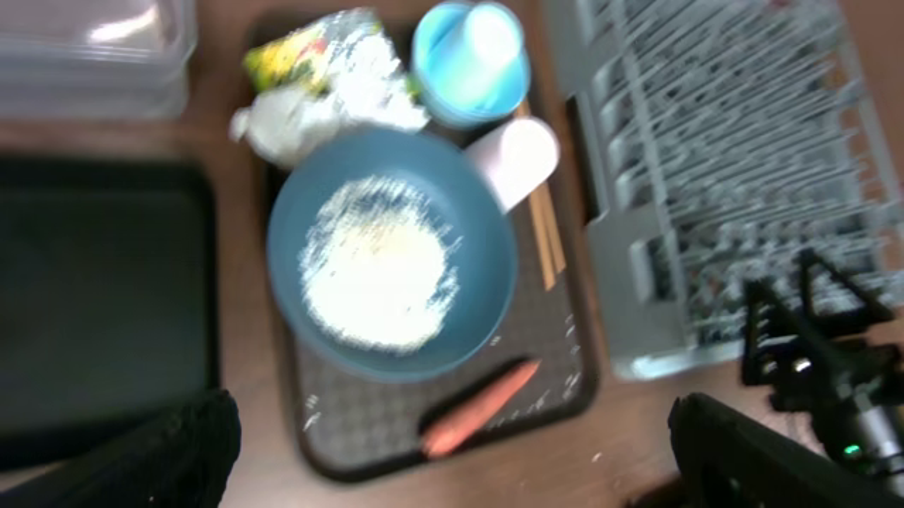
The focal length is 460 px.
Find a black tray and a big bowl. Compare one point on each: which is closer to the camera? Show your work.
Black tray: pixel (98, 295), depth ≈ 30.9 cm
Big bowl: pixel (389, 254), depth ≈ 40.1 cm
Depths: 30.9 < 40.1
Answer: black tray
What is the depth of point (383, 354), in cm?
37.0
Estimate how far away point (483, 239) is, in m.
0.421
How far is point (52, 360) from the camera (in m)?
0.292
